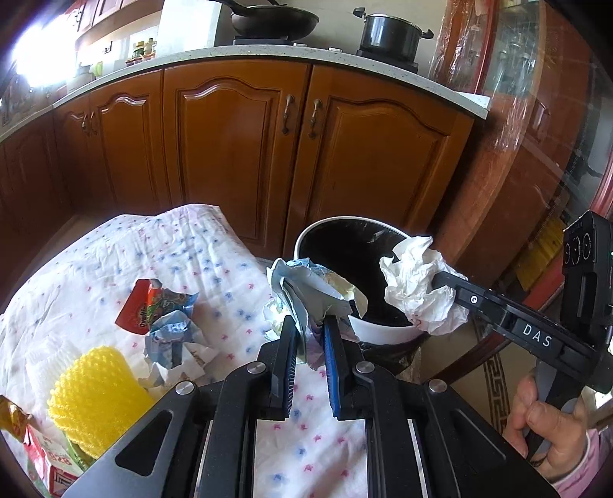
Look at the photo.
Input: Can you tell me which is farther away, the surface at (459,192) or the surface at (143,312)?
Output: surface at (459,192)
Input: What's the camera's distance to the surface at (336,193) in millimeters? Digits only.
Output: 703
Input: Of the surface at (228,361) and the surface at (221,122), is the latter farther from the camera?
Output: Yes.
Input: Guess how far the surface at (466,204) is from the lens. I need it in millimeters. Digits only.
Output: 626
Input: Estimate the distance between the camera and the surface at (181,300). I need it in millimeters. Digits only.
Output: 210
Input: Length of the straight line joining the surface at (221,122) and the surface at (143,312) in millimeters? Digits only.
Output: 605
